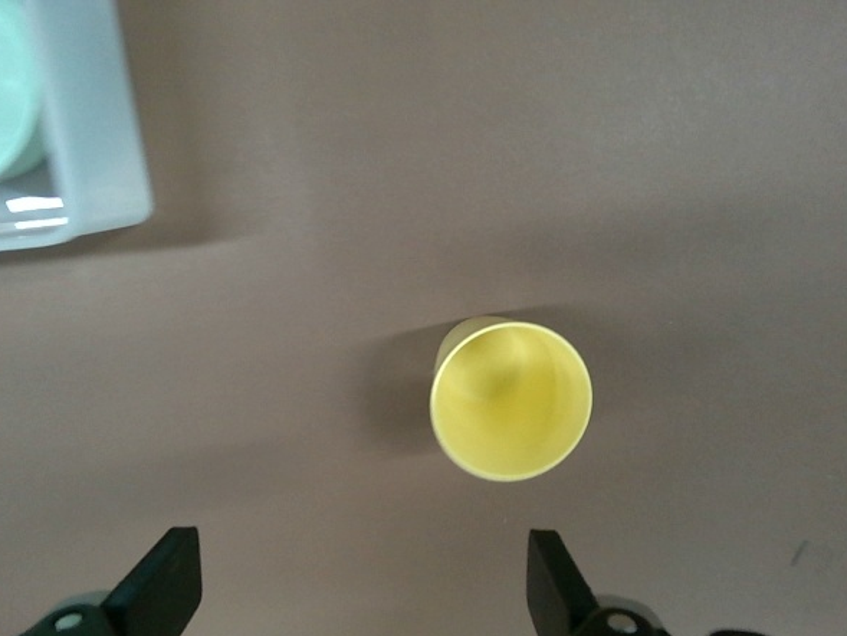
Find the distance between the cup @ (511,399) and the camera. In cm, please. Roughly is fine. Spell it out. thirty-four centimetres
The cup @ (511,399) - right of the hand or not? Return a boolean. true
Point the gripper at the cup @ (511,399): going by the camera picture, up or down? up
